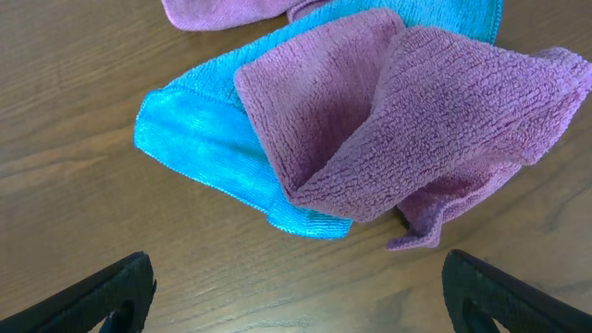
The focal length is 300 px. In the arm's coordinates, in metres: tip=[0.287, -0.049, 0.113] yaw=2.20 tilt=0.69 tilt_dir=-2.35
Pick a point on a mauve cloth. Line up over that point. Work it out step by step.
Mauve cloth: pixel (403, 125)
Spot straight below the gripper: (316, 257)
Gap right in the image ≈ 0.048 m
Gap up in the image ≈ 0.065 m
Image right, in the arm's axes = (cos(yaw), sin(yaw)) = (cos(2.20), sin(2.20)) = (-0.589, 0.808)
Image up, in the arm's axes = (-sin(yaw), cos(yaw)) = (-0.808, -0.589)
Move = gap right × image right + gap up × image up = 0.048 × (-0.589, 0.808) + 0.065 × (-0.808, -0.589) = (-0.081, 0.000) m
Target = tip + move = (0.287, -0.049) + (-0.081, 0.000) = (0.206, -0.049) m
Distance to move = √((-0.081)² + 0.000²) = 0.081 m
Lined up to begin with (within 0.02 m)? 0.081 ≥ 0.02, so no
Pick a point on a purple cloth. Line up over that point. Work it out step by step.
Purple cloth: pixel (196, 15)
Spot straight below the gripper: (316, 257)
Gap right in the image ≈ -0.098 m
Gap up in the image ≈ 0.194 m
Image right, in the arm's axes = (cos(yaw), sin(yaw)) = (cos(2.20), sin(2.20)) = (-0.589, 0.808)
Image up, in the arm's axes = (-sin(yaw), cos(yaw)) = (-0.808, -0.589)
Move = gap right × image right + gap up × image up = -0.098 × (-0.589, 0.808) + 0.194 × (-0.808, -0.589) = (-0.099, -0.193) m
Target = tip + move = (0.287, -0.049) + (-0.099, -0.193) = (0.188, -0.242) m
Distance to move = √((-0.099)² + (-0.193)²) = 0.217 m
Lined up to begin with (within 0.02 m)? 0.217 ≥ 0.02, so no
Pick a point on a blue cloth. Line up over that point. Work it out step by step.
Blue cloth: pixel (194, 133)
Spot straight below the gripper: (316, 257)
Gap right in the image ≈ -0.097 m
Gap up in the image ≈ 0.094 m
Image right, in the arm's axes = (cos(yaw), sin(yaw)) = (cos(2.20), sin(2.20)) = (-0.589, 0.808)
Image up, in the arm's axes = (-sin(yaw), cos(yaw)) = (-0.808, -0.589)
Move = gap right × image right + gap up × image up = -0.097 × (-0.589, 0.808) + 0.094 × (-0.808, -0.589) = (-0.019, -0.134) m
Target = tip + move = (0.287, -0.049) + (-0.019, -0.134) = (0.268, -0.183) m
Distance to move = √((-0.019)² + (-0.134)²) = 0.135 m
Lined up to begin with (within 0.02 m)? 0.135 ≥ 0.02, so no
